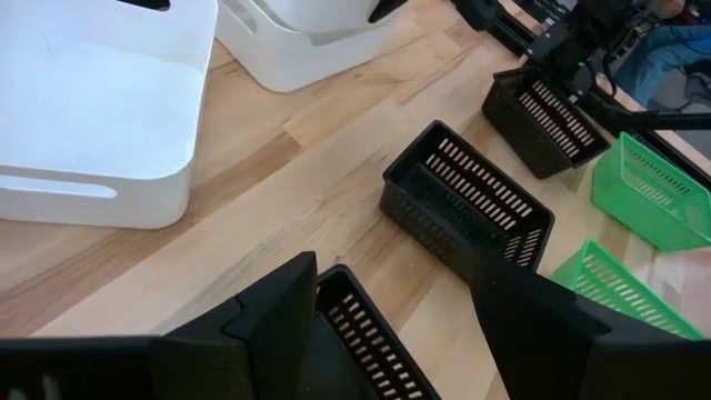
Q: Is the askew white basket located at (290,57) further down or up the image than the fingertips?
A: Up.
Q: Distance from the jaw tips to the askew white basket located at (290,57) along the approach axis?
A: Approximately 27.5 cm.
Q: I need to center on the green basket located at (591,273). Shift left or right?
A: Right.
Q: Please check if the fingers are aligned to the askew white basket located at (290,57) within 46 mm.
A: No.
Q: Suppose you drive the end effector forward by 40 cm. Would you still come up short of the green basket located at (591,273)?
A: No.
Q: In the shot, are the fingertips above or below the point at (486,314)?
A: Above.
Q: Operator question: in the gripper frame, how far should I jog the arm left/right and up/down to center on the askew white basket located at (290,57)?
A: Left: 7.7 cm and up: 7.0 cm.
